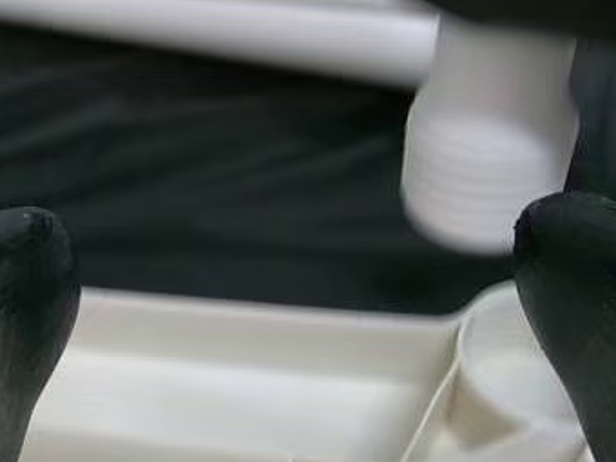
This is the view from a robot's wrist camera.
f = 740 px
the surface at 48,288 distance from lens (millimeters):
90
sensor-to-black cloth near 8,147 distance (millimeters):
389
